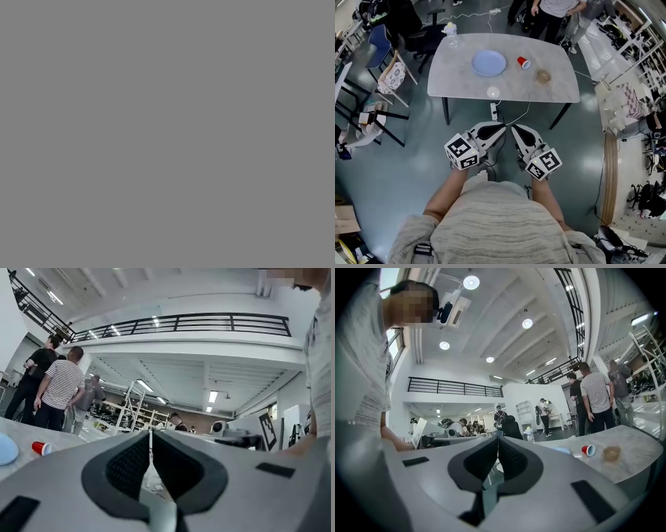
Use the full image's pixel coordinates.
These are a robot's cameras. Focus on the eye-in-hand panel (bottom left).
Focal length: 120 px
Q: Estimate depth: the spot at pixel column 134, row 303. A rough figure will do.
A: 362 centimetres
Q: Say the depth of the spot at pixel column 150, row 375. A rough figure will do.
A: 408 centimetres
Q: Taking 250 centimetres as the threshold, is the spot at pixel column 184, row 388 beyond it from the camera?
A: yes
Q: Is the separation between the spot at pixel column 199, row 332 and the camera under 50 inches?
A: no
